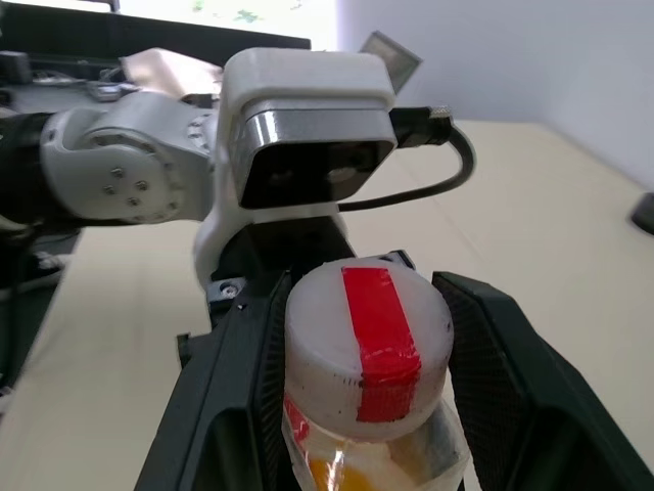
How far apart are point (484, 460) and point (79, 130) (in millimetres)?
212

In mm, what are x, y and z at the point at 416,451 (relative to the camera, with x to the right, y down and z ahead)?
(23, 50, 96)

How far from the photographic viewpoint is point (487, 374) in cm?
7.0

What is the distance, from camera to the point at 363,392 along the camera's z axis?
8.1 centimetres

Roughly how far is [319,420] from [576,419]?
0.166 ft

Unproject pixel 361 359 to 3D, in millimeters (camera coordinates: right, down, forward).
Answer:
(8, 23, 81)

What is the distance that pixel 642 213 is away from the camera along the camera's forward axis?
0.511 metres

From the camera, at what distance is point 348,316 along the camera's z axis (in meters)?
0.087

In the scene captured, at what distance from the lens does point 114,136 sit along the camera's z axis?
181 mm

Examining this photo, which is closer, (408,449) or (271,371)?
(271,371)

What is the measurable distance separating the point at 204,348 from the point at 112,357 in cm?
25.6

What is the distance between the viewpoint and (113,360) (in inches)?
10.99

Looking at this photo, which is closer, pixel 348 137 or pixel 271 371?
pixel 271 371

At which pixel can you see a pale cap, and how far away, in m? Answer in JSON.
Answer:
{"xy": [369, 337], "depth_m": 0.085}

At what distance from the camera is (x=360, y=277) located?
8.9 centimetres

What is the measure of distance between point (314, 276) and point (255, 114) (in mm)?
41

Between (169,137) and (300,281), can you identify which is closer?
(300,281)

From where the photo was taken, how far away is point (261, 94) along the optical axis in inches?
3.77
